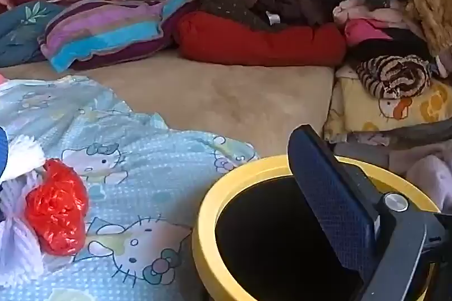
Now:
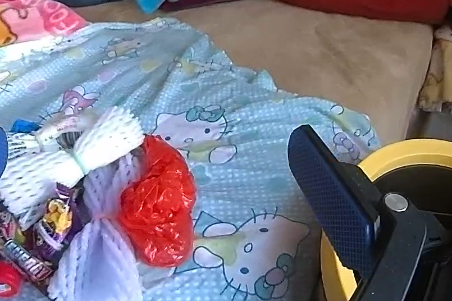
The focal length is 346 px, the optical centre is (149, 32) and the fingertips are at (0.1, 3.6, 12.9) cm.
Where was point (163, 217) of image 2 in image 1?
[57, 210]
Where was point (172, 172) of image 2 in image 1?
[66, 181]
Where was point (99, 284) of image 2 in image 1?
[12, 265]
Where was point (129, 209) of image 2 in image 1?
[31, 204]
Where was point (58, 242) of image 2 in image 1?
out of view
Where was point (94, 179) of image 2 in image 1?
[7, 190]
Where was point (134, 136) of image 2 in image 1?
[37, 157]
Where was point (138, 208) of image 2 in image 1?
[37, 203]
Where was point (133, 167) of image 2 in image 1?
[38, 181]
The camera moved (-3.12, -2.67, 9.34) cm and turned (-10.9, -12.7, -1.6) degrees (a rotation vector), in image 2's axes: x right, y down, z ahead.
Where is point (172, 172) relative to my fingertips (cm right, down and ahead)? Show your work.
Same point in image 1: (66, 181)
Lens distortion: too large to triangulate
Estimated depth ≈ 26.2 cm
Right of the camera ≈ 1.9 cm
Down from the camera ≈ 11.3 cm
From the fingertips = (right, down, depth) − fingertips = (1.9, 11.3, 26.2) − (0.1, 3.6, 12.9) = (1.8, 7.7, 13.3) cm
Between the fingers? no
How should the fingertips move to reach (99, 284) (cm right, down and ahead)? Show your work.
Same point in image 1: (12, 265)
Lens distortion: noticeable, but triangulation still works here
With the camera's turn undone = (12, 265) rotated by (10.9, 12.7, 1.6) degrees = (99, 167)
Disparity in y = 167 − 284 = -117 px
Pixels from centre = 167 − 32 = 135 px
Depth = (focal length × move down − pixels from centre × move ahead) ÷ disparity = (346 × (-2.67) − 135 × 9.34) ÷ (-117) = (-923.82 − 1260.9) ÷ (-117) = -2184.72 ÷ (-117) = 18.7 cm
Right of the camera ≈ -3.4 cm
Down from the camera ≈ 17.1 cm
From the fingertips = (right, down, depth) − fingertips = (-3.4, 17.1, 18.7) − (0.1, 3.6, 12.9) = (-3.5, 13.5, 5.8) cm
Between the fingers? no
